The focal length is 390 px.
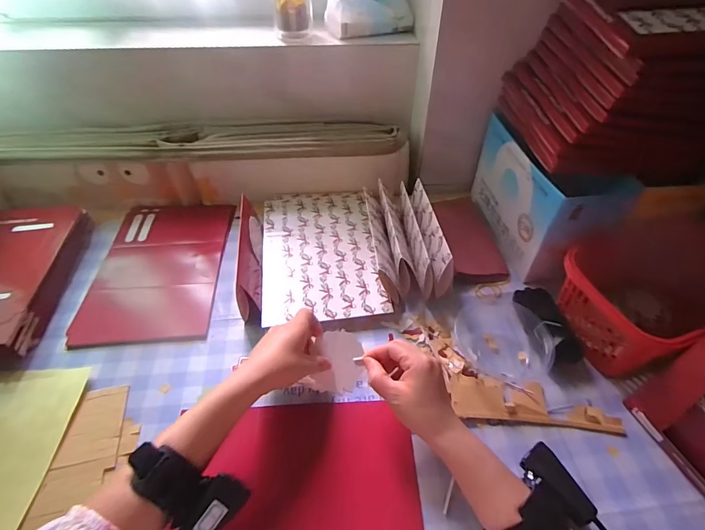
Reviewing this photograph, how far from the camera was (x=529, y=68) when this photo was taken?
54.5 cm

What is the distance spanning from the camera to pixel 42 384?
46.6 cm

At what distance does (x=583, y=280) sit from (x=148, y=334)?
603 millimetres

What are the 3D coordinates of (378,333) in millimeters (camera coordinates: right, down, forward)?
(35, 92, 520)

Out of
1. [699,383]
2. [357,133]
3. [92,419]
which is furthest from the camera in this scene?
[357,133]

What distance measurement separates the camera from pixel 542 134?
485mm

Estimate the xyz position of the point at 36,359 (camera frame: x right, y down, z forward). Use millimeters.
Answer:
(-403, 120, 507)

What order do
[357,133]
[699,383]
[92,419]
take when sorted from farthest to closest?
1. [357,133]
2. [92,419]
3. [699,383]

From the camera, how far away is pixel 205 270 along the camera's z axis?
0.677 m

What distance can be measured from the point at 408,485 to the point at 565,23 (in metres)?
0.597

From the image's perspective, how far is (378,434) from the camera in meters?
0.432

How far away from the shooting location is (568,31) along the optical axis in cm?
49.8

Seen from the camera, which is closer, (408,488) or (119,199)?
(408,488)

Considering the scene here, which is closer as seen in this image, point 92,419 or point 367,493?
point 367,493

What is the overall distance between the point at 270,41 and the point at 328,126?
15.7cm

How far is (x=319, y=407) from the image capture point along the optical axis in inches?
18.04

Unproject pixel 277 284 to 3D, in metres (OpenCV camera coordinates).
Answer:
(-0.106, 0.027, 0.556)

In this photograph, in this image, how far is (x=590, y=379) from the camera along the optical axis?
472 millimetres

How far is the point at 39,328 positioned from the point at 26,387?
0.081m

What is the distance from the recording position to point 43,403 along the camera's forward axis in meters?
0.443

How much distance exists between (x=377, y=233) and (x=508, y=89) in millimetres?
291

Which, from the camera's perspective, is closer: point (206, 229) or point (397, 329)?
point (397, 329)

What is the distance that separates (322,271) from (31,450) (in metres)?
0.377
